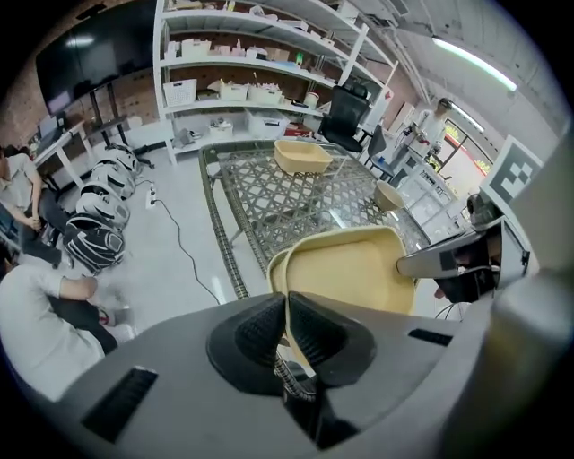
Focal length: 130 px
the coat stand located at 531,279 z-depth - Can't see any coat stand
the spot at 305,303 z-depth - 8.4 cm
the spot at 344,108 camera depth - 126.5 cm
